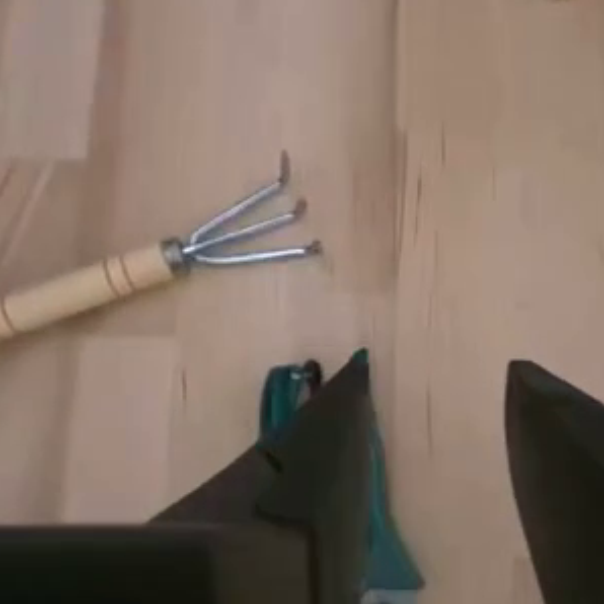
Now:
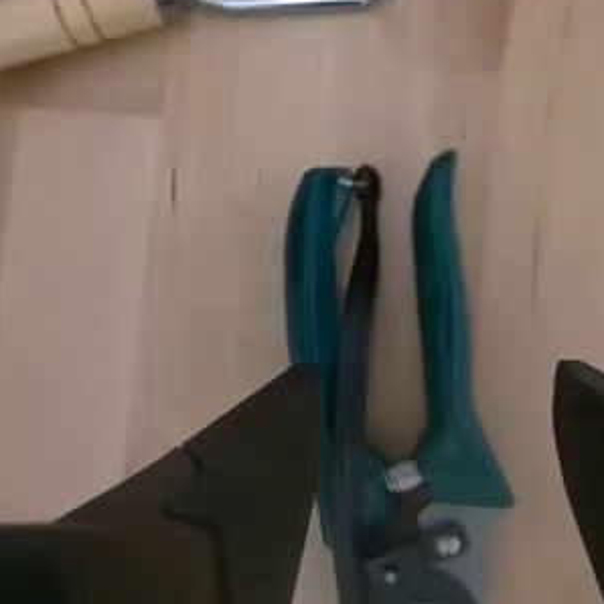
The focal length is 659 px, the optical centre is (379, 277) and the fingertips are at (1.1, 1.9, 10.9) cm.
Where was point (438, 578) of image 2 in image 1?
out of view
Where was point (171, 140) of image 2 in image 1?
[181, 351]
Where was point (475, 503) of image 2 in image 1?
[398, 587]
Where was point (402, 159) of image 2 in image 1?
[334, 354]
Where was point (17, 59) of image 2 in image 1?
[81, 309]
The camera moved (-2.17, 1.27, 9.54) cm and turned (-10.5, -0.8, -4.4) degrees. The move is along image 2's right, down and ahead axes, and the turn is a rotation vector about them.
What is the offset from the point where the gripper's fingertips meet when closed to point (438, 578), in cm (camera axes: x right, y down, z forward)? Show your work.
Same point in image 1: out of view, so can't triangulate
Estimated depth ≈ 16.7 cm
Right of the camera = (x − centre x) × depth / focal length = (438 − 379) × 16.7 / 659 = 1.5 cm
Down from the camera = (y − centre y) × depth / focal length = (578 − 277) × 16.7 / 659 = 7.6 cm
Offset = (right, down, depth) − fingertips = (1.5, 7.6, 16.7) − (1.1, 1.9, 10.9) = (0.4, 5.7, 5.8) cm
Between the fingers? no
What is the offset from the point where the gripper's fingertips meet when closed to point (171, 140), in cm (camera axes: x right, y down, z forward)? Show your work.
Same point in image 1: (181, 351)
Lens distortion: small
With the camera's turn undone = (181, 351) rotated by (10.5, 0.8, 4.4) degrees = (191, 215)
Shift in y = 215 − 140 = 75 px
Pixels from centre = 215 − 277 = -62 px
Depth = (focal length × move down − pixels from centre × move ahead) / shift = (659 × 1.27 − (-62) × 9.54) / 75 = (836.93 − (-591.48)) / 75 = 1428.41 / 75 = 19.0 cm
Right of the camera = (x − centre x) × depth / focal length = (171 − 379) × 19.0 / 659 = -6.0 cm
Down from the camera = (y − centre y) × depth / focal length = (140 − 277) × 19.0 / 659 = -3.9 cm
Offset = (right, down, depth) − fingertips = (-6.0, -3.9, 19.0) − (1.1, 1.9, 10.9) = (-7.1, -5.8, 8.1) cm
Between the fingers? no
